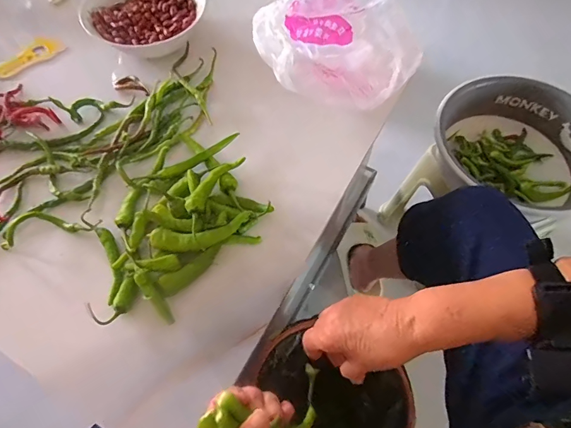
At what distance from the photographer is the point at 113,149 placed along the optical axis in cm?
52.6

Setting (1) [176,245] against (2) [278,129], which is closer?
(1) [176,245]

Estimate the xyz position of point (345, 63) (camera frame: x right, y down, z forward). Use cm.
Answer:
(9.6, -24.4, 62.9)

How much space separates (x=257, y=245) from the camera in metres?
0.467

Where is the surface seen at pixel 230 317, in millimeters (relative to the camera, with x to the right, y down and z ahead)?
(-62, 116, 425)

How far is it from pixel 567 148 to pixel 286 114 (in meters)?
0.612

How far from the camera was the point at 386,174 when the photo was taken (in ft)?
4.771

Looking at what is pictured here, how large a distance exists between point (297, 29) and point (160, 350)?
1.597 feet

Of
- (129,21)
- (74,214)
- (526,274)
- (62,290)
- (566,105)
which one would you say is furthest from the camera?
(566,105)

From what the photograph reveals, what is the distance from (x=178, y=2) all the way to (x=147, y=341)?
0.536 m

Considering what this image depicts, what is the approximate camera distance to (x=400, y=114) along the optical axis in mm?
1313

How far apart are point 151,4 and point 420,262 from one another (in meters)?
0.632

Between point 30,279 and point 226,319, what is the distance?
240 millimetres

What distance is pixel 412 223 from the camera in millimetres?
675

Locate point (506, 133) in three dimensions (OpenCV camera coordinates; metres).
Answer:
(0.473, -0.172, 0.836)

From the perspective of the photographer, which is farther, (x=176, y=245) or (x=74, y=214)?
(x=74, y=214)

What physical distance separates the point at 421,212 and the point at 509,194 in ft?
0.772

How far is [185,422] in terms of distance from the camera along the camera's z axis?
15.00 inches

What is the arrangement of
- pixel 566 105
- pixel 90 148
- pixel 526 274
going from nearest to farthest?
1. pixel 526 274
2. pixel 90 148
3. pixel 566 105

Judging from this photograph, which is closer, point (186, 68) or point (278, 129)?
point (278, 129)

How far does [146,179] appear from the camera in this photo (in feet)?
1.651

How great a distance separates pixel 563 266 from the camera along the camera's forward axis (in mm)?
328

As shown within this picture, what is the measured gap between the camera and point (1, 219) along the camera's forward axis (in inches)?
18.79
